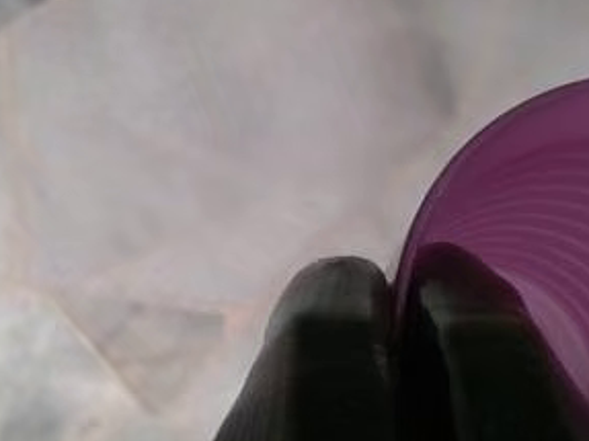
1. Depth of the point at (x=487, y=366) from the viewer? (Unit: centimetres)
6.7 cm
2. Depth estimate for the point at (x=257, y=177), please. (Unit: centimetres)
64.6 cm
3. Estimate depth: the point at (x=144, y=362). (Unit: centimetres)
66.5 cm
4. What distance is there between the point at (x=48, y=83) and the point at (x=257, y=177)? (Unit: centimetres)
18.7 cm
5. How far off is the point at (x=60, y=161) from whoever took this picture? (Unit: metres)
0.671 m
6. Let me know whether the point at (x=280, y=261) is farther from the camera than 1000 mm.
no
